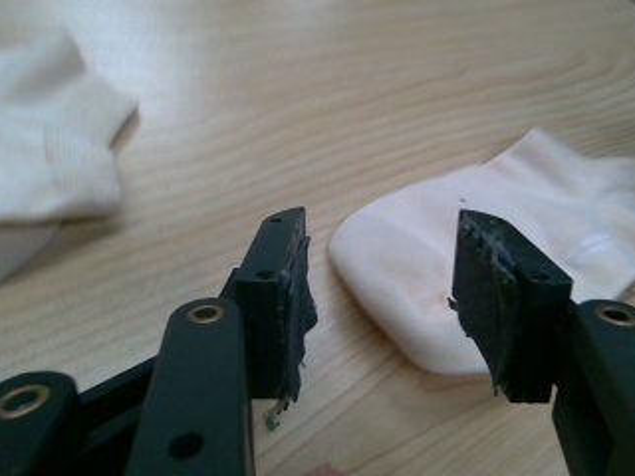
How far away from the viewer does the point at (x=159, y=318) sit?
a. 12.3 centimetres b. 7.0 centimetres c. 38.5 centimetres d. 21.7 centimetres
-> a
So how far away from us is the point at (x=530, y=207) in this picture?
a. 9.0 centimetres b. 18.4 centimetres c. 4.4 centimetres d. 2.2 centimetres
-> b
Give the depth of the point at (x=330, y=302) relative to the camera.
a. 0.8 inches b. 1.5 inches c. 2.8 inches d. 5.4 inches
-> d
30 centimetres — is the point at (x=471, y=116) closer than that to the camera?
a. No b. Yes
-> b
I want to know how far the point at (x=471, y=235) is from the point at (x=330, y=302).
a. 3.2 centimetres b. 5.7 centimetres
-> b
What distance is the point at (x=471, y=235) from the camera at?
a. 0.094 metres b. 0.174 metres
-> a
